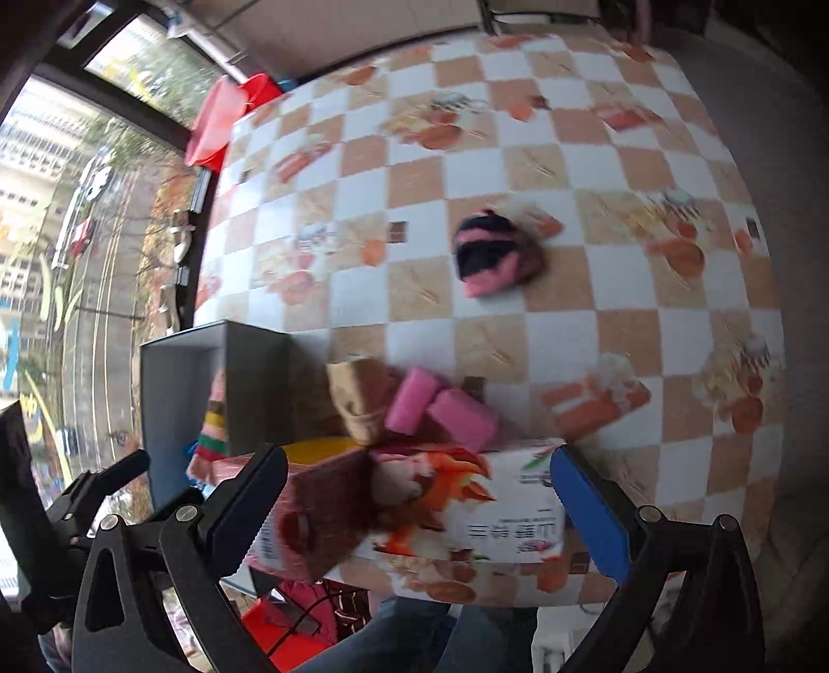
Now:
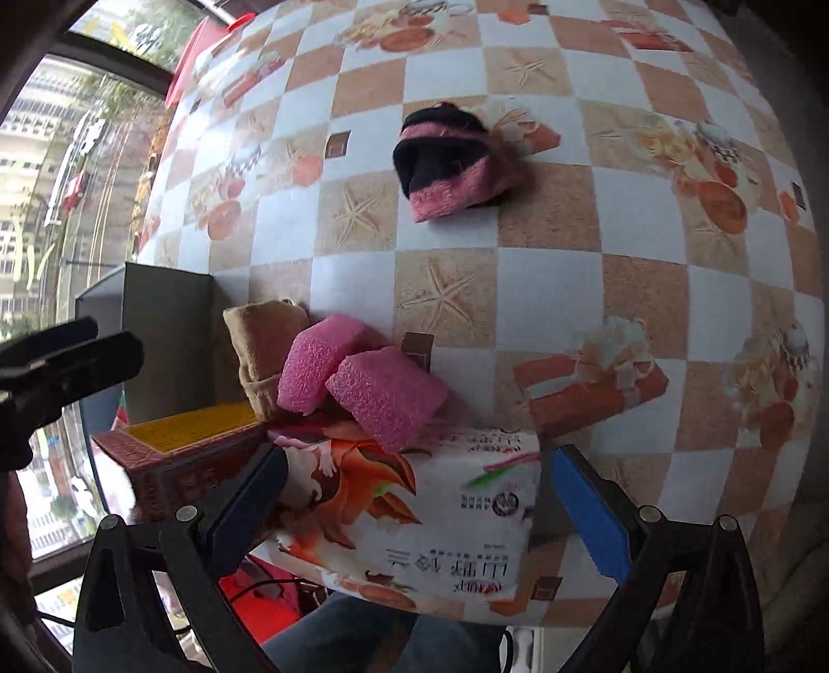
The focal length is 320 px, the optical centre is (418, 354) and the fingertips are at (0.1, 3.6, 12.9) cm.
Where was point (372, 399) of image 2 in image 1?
[460, 418]
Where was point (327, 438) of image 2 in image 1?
[422, 451]
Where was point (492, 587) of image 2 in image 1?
[545, 545]
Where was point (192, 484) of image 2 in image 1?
[329, 488]
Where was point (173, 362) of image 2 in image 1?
[262, 405]
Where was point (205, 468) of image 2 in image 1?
[337, 475]
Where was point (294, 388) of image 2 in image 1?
[402, 416]
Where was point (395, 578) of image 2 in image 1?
[474, 550]
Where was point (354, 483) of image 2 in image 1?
[446, 478]
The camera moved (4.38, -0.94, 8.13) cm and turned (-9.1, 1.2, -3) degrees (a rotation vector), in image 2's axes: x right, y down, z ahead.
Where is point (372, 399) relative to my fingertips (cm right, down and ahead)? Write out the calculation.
In image 1: (460, 418)
Lens distortion: small
Corrected for the turn = (460, 418) rotated by (9.1, -1.2, 3) degrees = (450, 368)
Parallax in x = 450 − 372 = 78 px
Pixels from centre = 450 − 418 = 32 px
Depth = (focal length × move right − pixels from centre × move ahead) / parallax = (320 × 4.38 − 32 × 8.13) / 78 = (1401.6 − 260.16) / 78 = 1141.44 / 78 = 14.6 cm
Right of the camera = (x − centre x) × depth / focal length = (372 − 418) × 14.6 / 320 = -2.1 cm
Down from the camera = (y − centre y) × depth / focal length = (399 − 354) × 14.6 / 320 = 2.1 cm
From the fingertips = (right, down, depth) − fingertips = (-2.1, 2.1, 14.6) − (0.1, 3.6, 12.9) = (-2.2, -1.5, 1.7) cm
Between the fingers? no
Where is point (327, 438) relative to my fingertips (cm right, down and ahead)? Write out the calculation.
In image 1: (422, 451)
Lens distortion: small
Corrected for the turn = (422, 451) rotated by (9.1, -1.2, 3) degrees = (412, 398)
Parallax in x = 412 − 327 = 85 px
Pixels from centre = 412 − 418 = -6 px
Depth = (focal length × move right − pixels from centre × move ahead) / parallax = (320 × 4.38 − (-6) × 8.13) / 85 = (1401.6 − (-48.78)) / 85 = 1450.38 / 85 = 17.1 cm
Right of the camera ≈ -5.1 cm
Down from the camera ≈ 4.8 cm
From the fingertips = (right, down, depth) − fingertips = (-5.1, 4.8, 17.1) − (0.1, 3.6, 12.9) = (-5.2, 1.2, 4.2) cm
Between the fingers? no
